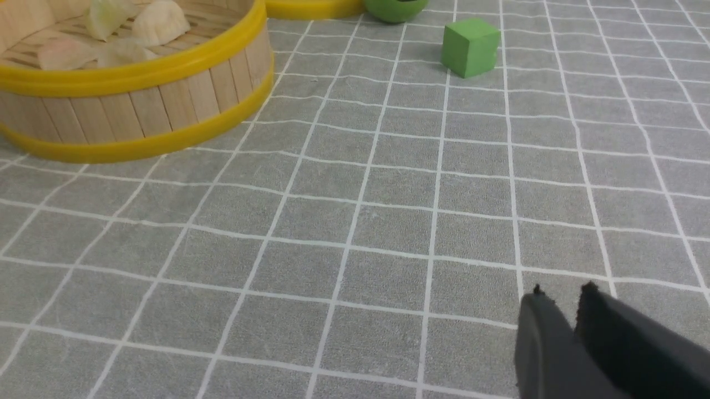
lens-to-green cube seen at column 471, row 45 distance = 415 mm
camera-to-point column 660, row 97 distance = 414 mm
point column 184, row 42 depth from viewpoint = 428 mm
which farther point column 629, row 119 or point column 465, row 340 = point column 629, row 119
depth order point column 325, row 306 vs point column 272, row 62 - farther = point column 272, row 62
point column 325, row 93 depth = 417 mm
